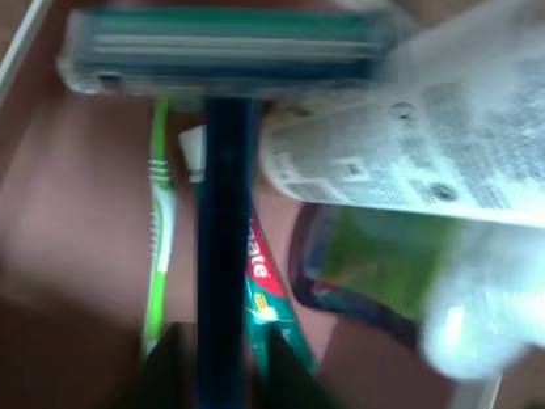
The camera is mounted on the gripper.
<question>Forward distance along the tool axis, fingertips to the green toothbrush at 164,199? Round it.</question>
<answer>0.11 m</answer>
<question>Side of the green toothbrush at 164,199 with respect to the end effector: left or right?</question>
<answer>left</answer>
